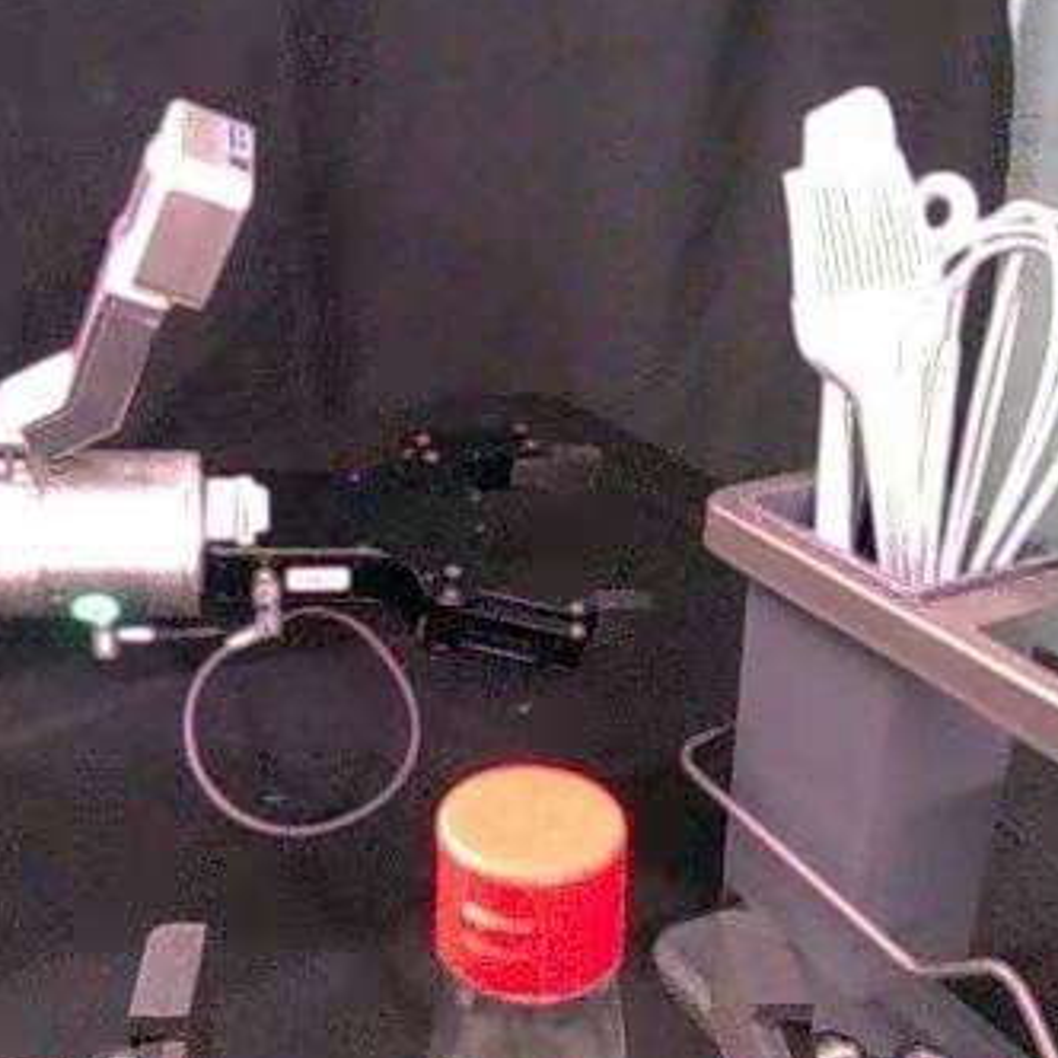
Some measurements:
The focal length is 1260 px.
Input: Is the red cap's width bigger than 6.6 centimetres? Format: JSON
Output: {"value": false}
